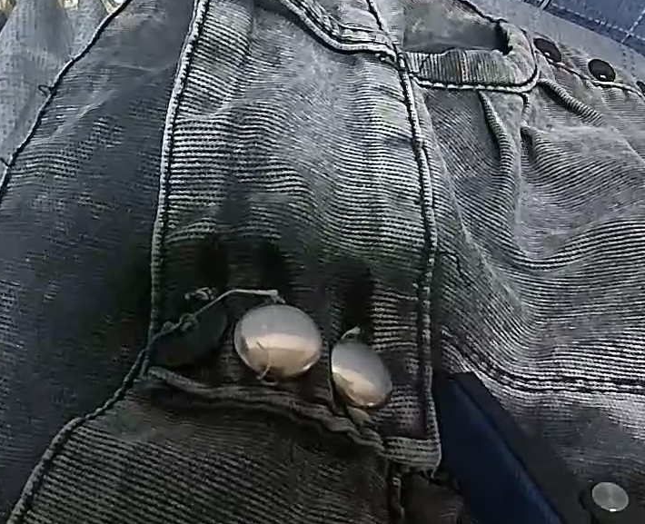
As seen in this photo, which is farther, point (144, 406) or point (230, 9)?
point (230, 9)

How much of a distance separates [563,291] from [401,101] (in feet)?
0.209

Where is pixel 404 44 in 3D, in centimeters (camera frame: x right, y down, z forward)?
(2.8, -6.6, 16.4)

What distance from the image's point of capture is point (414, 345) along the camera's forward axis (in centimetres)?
10.7

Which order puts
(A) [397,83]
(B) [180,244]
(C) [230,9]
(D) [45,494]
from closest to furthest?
(D) [45,494]
(B) [180,244]
(C) [230,9]
(A) [397,83]

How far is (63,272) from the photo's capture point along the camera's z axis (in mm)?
111

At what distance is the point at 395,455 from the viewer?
0.096 metres

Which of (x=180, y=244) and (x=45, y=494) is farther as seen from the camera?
(x=180, y=244)

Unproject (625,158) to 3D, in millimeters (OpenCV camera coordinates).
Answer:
(93, -28, 148)

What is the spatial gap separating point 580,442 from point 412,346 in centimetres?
4.5

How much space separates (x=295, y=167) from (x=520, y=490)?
0.076 m

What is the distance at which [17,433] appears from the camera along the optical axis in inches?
3.66

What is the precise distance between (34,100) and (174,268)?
8.1 cm

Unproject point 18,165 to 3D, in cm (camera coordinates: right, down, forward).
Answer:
(-7.5, -2.4, 12.3)

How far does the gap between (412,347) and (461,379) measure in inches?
0.46

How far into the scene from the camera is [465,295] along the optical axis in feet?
0.389

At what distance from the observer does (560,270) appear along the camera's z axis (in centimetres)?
13.2

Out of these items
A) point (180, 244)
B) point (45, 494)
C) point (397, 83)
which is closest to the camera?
point (45, 494)

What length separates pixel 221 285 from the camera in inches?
4.00

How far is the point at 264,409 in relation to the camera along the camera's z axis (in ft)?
0.291

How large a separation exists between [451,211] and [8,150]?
11.3cm

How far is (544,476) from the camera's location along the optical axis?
0.081m
